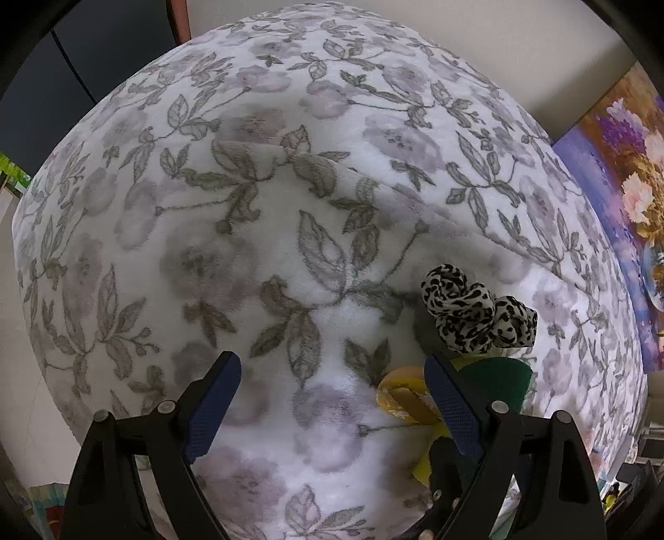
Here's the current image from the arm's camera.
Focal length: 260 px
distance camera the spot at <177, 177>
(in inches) 6.4
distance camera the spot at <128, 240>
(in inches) 5.9
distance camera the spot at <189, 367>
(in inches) 5.5
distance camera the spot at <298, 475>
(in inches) 5.3
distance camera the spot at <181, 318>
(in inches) 5.7
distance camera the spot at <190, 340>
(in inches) 5.6
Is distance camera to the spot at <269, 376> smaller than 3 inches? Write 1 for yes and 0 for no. 0
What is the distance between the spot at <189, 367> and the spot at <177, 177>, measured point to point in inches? 5.6
